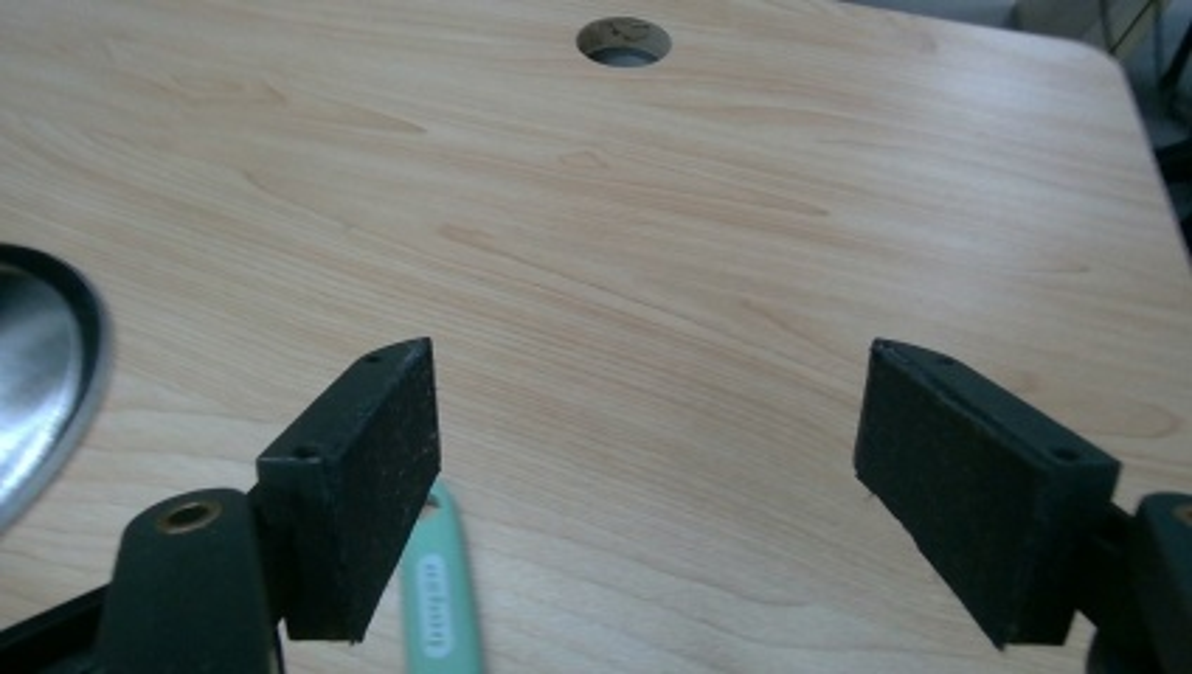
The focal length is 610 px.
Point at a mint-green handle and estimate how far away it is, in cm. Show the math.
Pixel: (439, 624)
Opposite edges: (403, 581), (467, 576)
Size in the image = sqrt((467 - 403)^2 + (581 - 576)^2) = 64 px
Physical size ≈ 1.6 cm
Distance from the camera = focal length * physical size / size in the image = 610 * 1.6 / 64 = 15.2 cm
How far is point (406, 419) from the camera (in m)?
0.083
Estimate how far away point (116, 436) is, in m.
0.179
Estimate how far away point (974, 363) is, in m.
0.205
